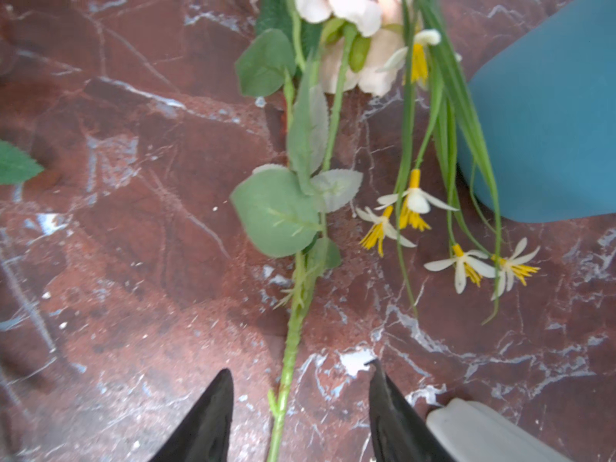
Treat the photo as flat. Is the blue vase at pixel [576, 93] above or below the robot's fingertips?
above
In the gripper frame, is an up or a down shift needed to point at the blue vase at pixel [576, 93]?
up
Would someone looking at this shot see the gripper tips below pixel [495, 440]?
no
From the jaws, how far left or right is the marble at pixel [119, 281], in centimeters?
9.2 cm left
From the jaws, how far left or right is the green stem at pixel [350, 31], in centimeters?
2.3 cm right
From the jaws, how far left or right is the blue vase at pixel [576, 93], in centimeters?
10.8 cm right
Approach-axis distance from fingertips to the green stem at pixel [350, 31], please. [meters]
0.092 m
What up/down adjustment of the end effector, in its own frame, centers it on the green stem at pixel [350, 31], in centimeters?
11.3 cm up
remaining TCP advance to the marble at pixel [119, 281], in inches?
1.7 in
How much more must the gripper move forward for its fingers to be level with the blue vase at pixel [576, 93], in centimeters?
5.2 cm
